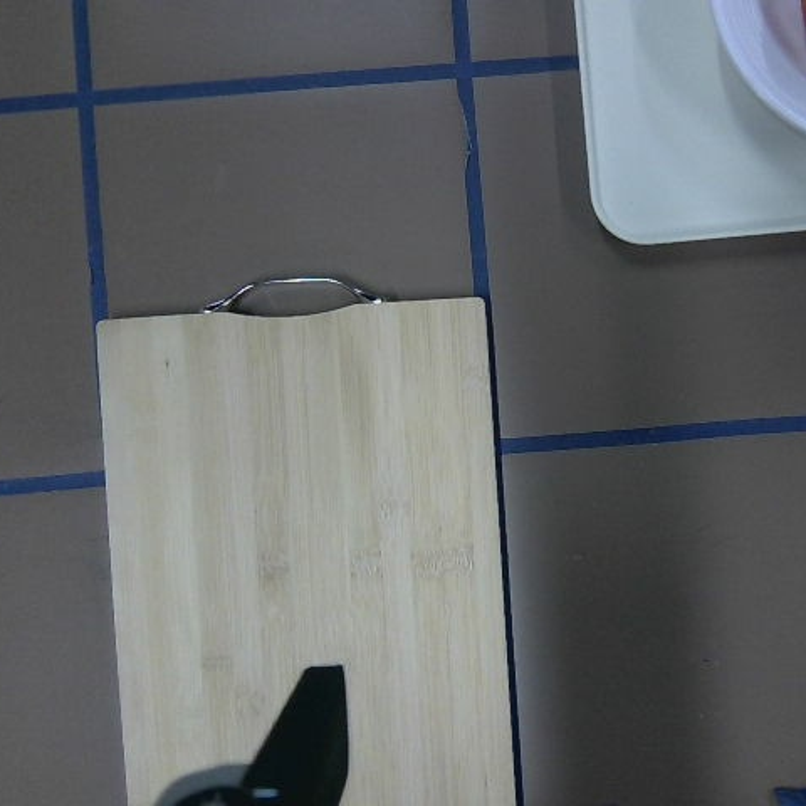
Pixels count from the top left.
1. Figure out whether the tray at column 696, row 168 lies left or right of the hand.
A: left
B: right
B
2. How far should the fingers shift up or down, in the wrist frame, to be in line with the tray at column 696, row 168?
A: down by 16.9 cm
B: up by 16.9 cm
B
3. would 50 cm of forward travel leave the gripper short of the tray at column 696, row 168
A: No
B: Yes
A
